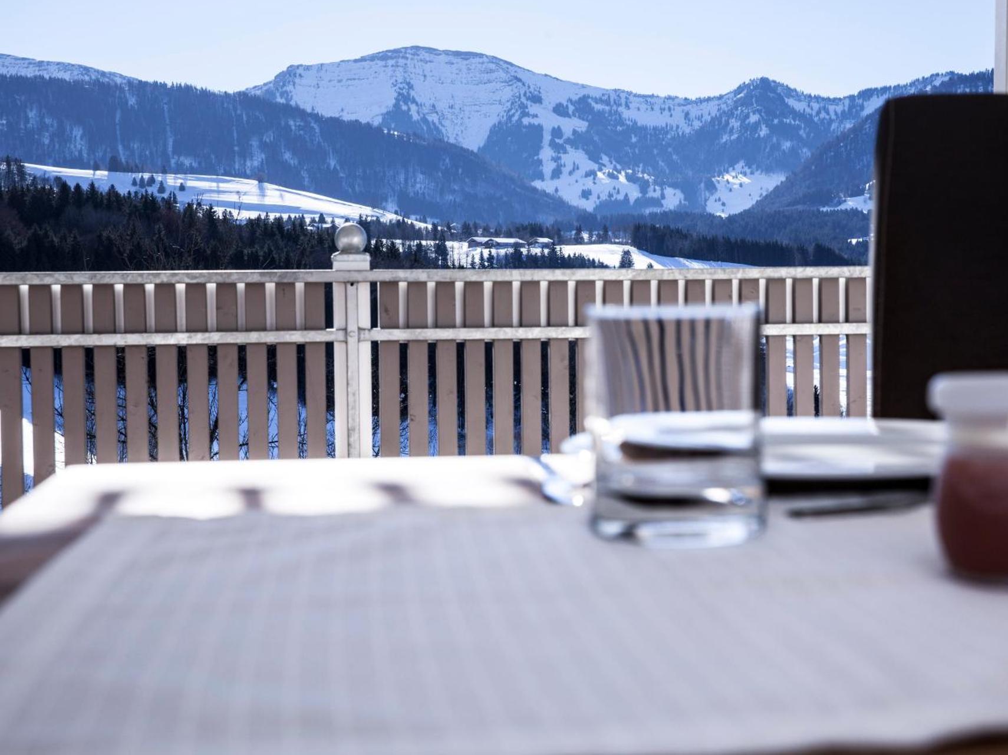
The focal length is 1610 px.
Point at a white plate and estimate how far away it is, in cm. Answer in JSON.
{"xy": [826, 447], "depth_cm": 107.4}
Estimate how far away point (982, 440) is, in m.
0.886
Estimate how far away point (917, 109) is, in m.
1.333
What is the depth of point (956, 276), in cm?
133.2
